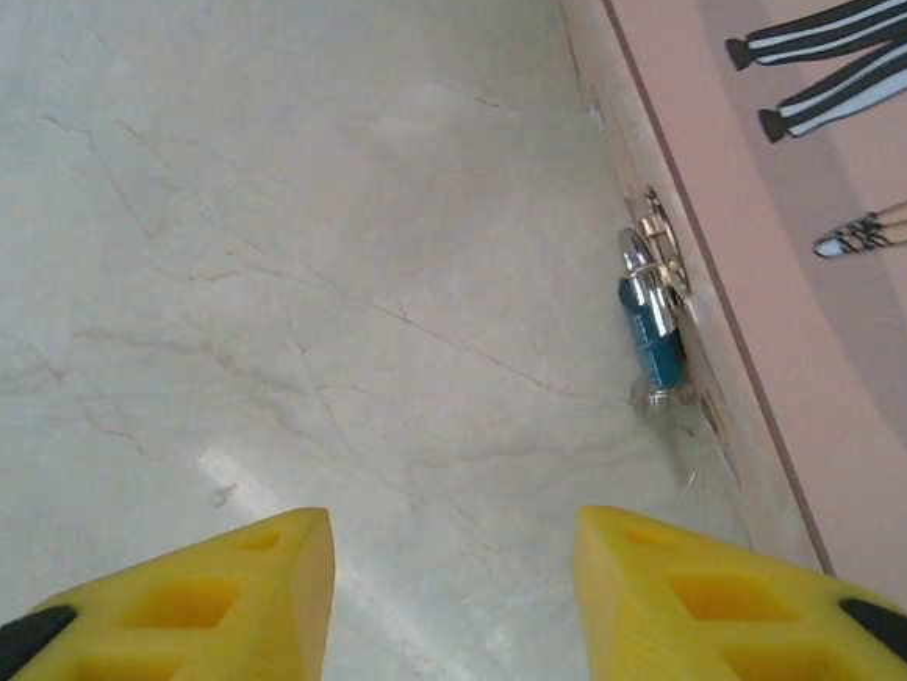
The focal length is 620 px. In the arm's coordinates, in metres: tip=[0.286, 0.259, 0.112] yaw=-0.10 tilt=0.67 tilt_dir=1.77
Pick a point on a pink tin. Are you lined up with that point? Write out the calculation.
Pink tin: pixel (824, 165)
Spot straight below the gripper: (526, 476)
Error right in the picture: about 0.062 m
Error up in the picture: about 0.060 m
Picture right, in the arm's axes = (cos(yaw), sin(yaw)) = (cos(-0.10), sin(-0.10)) = (0.995, -0.100)
Picture up, in the arm's axes = (-sin(yaw), cos(yaw)) = (0.100, 0.995)
Move = error right * picture right + error up * picture up = 0.062 * (0.995, -0.100) + 0.060 * (0.100, 0.995) = (0.068, 0.053) m
Goal = tip + move = (0.286, 0.259) + (0.068, 0.053) = (0.354, 0.312) m
Length of the move = sqrt(0.068^2 + 0.053^2) = 0.086 m
Lined up (within 0.02 m)? 0.086 >= 0.02, so no
